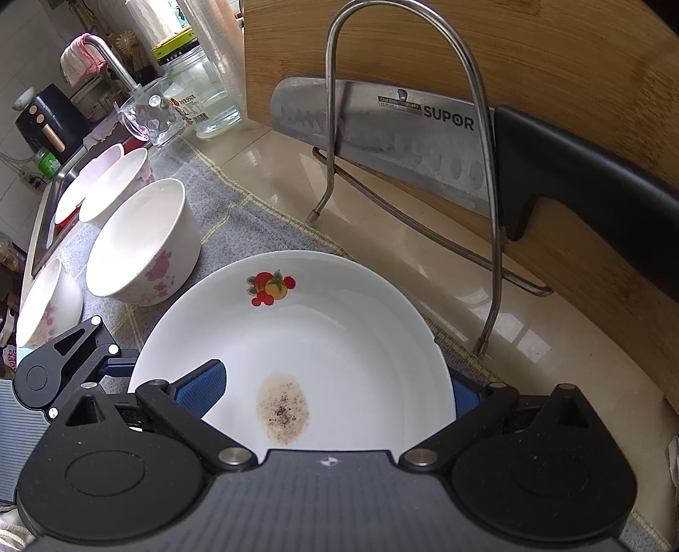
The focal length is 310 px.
From the lens, the spot at 373,377 is about 14.7 centimeters away.
Comparing how far the spot at 489,82 and the spot at 481,204 are from the camera, the farther is the spot at 481,204.
Between the spot at 481,204 and the spot at 489,82, the distance is 4.7 centimeters.
Comparing the spot at 268,426 and the spot at 413,418, the more distant object is the spot at 268,426.
Seen from the camera, the spot at 288,274 lies at a depth of 17.4 centimeters.
The range from the camera to the spot at 180,340 is 17.6 centimeters.
A string stretched from the spot at 373,377 to the spot at 288,274 would measure 7.2 centimeters.
The distance of the spot at 268,426 from the spot at 180,340 is about 7.5 centimeters.
